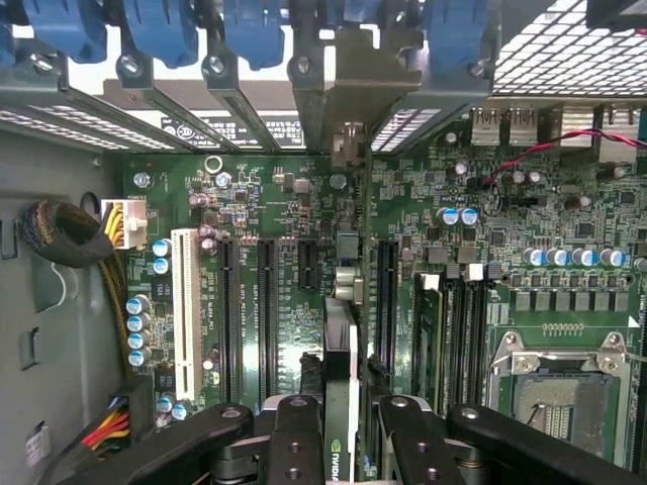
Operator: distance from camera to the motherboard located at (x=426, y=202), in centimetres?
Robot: Approximately 20 cm.
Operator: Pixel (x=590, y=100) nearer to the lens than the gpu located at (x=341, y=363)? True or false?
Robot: false
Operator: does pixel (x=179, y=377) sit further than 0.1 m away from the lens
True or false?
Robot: true
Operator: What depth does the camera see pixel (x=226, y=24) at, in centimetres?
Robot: It's 8 cm away.
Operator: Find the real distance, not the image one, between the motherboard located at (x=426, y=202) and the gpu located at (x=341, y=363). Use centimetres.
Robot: Around 11 cm, point to point.
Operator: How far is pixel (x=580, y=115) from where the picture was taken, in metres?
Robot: Maybe 0.17 m.
